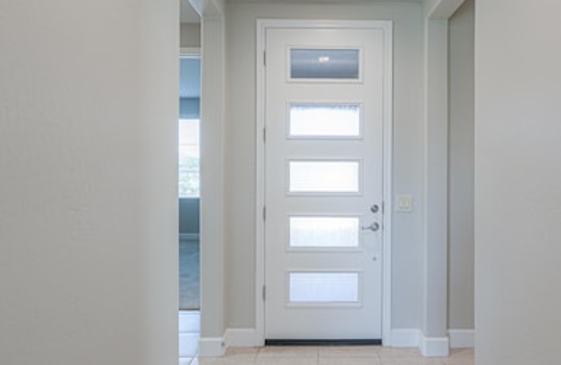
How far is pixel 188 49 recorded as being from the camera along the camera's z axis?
416cm

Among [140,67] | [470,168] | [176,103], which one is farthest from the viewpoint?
[470,168]

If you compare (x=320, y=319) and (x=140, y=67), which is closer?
(x=140, y=67)

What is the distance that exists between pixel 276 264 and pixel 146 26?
2.06 metres

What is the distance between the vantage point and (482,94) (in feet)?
6.66

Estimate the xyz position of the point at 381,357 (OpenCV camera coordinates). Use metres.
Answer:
(0.71, 1.23, 3.17)

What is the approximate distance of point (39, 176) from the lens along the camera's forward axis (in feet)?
3.97

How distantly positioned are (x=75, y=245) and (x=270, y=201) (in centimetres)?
218

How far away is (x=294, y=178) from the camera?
3482 mm

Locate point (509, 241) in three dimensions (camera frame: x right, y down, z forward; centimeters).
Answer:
(90, 23, 170)

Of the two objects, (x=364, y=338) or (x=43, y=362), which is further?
(x=364, y=338)

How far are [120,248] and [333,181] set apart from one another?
204cm

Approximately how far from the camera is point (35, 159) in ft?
3.92

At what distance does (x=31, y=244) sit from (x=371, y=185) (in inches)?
100

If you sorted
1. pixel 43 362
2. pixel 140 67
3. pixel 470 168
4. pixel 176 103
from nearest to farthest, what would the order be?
1. pixel 43 362
2. pixel 140 67
3. pixel 176 103
4. pixel 470 168

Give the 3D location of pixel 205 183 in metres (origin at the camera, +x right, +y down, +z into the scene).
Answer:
(-0.50, 0.01, 3.31)

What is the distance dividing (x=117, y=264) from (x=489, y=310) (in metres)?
1.49

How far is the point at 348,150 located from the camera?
11.2ft

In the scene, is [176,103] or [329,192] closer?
[176,103]

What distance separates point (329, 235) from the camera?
345 cm

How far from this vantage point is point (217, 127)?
3324 millimetres

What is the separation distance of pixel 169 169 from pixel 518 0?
5.23 feet

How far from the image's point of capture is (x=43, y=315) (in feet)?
4.01
